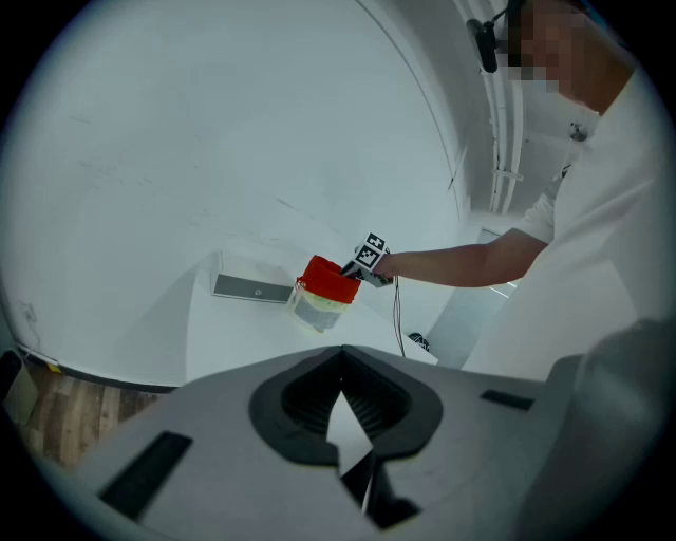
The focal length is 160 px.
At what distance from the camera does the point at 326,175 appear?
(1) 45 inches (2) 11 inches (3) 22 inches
(3) 22 inches
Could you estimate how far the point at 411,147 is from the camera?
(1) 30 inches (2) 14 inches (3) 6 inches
(1) 30 inches
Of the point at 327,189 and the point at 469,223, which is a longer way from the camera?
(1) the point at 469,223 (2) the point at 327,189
(1) the point at 469,223
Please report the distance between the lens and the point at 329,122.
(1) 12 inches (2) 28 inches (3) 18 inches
(3) 18 inches
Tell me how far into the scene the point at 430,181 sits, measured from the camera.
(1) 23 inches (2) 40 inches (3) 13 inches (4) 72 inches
(2) 40 inches
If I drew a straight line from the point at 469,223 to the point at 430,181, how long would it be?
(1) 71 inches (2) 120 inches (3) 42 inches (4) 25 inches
(1) 71 inches
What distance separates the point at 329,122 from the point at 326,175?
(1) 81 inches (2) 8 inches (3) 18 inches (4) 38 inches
(2) 8 inches
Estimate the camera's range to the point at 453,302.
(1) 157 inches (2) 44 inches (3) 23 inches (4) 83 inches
(4) 83 inches
